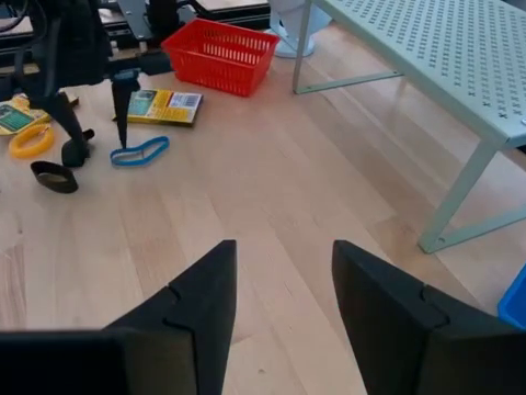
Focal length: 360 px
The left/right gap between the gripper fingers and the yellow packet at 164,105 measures 5 inches left.
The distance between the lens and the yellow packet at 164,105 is 20 inches.
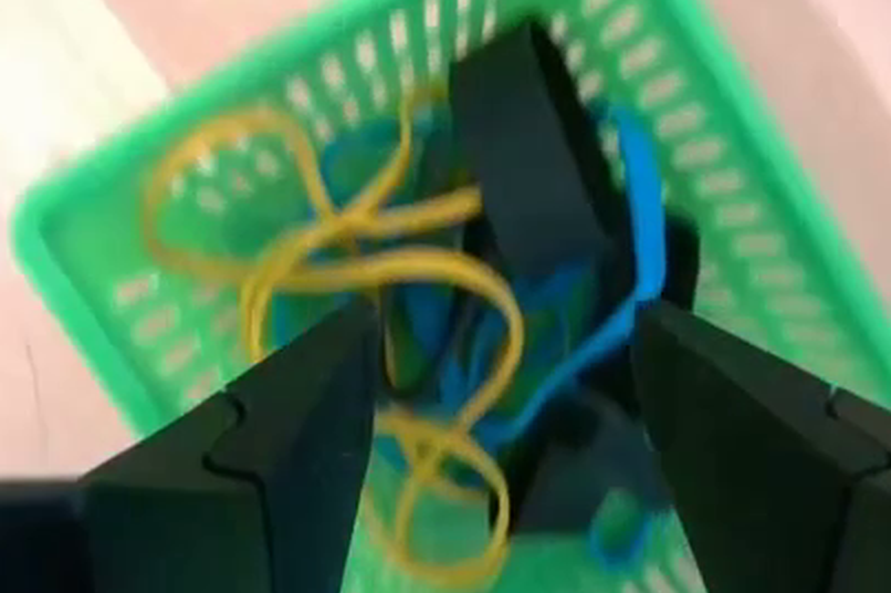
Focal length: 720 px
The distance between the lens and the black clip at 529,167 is 5 inches.
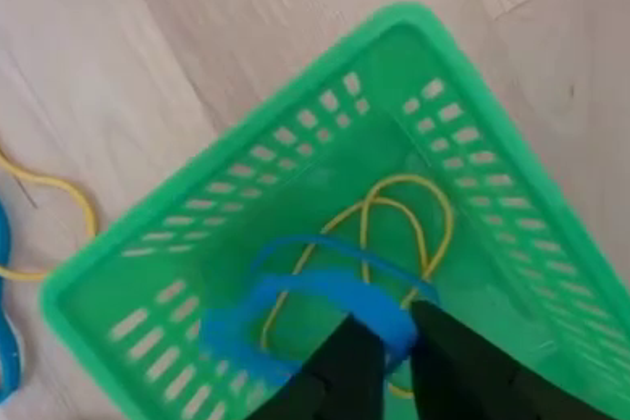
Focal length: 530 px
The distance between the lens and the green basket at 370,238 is 7 inches.
